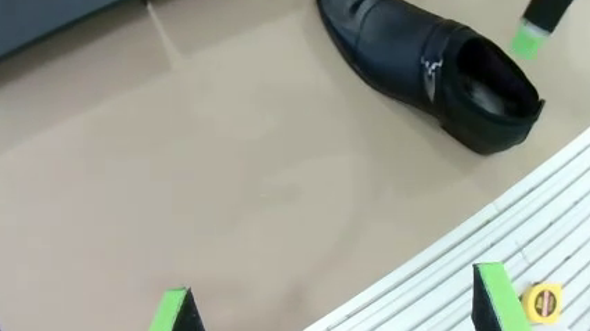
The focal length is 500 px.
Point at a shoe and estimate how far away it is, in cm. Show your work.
Pixel: (424, 60)
Endpoints: (398, 100), (448, 20)
Span in pixels = √((448 - 398)² + (100 - 20)²) = 94 px
Real span ≈ 9.8 cm
Distance from the camera = focal length · real span / span in pixels = 500 · 9.8 / 94 = 52.1 cm
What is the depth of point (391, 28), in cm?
50.7
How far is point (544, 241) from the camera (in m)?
0.696
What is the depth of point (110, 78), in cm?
49.1
